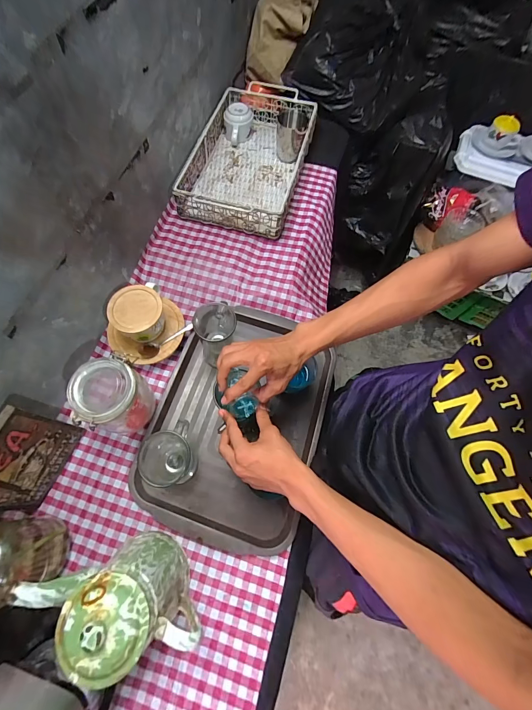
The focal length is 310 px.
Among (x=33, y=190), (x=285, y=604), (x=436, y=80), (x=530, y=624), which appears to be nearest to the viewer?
(x=530, y=624)

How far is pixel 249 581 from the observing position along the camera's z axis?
528 mm

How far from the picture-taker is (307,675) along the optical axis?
1025 mm

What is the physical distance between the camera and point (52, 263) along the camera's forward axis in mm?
430

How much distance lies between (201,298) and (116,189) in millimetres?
261

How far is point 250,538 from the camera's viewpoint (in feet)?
1.774

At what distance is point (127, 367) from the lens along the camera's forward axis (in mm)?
478

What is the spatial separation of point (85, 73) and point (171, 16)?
24.8cm

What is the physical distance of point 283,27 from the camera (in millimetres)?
793

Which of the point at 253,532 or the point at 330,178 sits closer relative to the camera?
the point at 253,532

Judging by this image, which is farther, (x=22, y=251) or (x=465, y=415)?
(x=22, y=251)

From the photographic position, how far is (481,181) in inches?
43.07

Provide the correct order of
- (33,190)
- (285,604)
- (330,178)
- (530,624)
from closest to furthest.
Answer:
(530,624) < (33,190) < (285,604) < (330,178)

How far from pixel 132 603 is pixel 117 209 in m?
0.578

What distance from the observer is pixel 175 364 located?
0.630 m

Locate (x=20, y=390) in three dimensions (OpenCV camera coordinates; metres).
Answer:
(-0.375, 0.052, 0.448)

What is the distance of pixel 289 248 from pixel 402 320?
1.187ft

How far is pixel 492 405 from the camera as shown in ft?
0.983

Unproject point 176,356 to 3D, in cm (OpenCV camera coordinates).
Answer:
(-19.0, 0.0, 64.2)

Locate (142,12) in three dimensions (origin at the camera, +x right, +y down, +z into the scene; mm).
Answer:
(-187, -518, 429)

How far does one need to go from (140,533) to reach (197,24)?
94.3 cm

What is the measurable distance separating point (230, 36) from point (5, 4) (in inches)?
25.73
